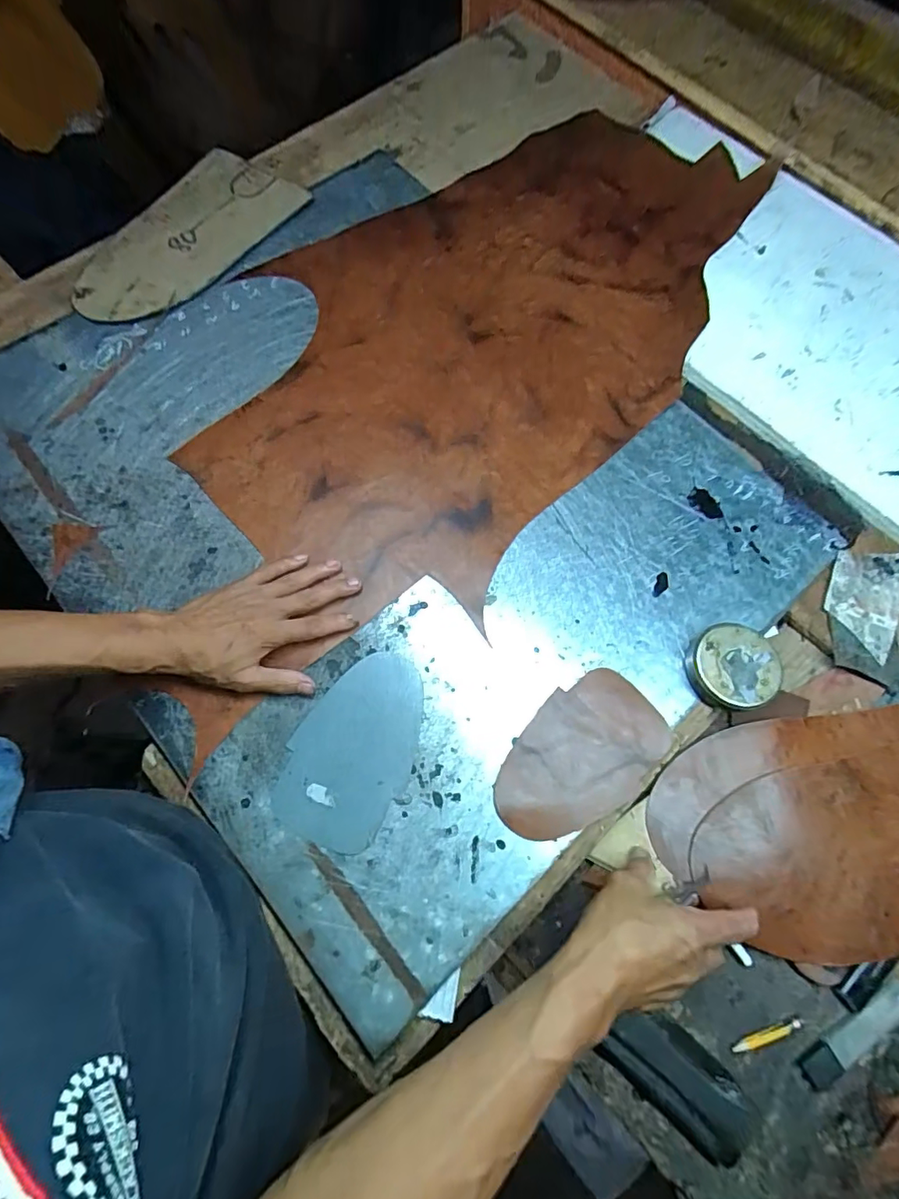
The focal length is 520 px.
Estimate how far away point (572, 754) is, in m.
0.45
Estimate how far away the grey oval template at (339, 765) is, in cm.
44.9
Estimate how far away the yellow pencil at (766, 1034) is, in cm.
41.1
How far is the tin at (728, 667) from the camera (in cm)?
47.4
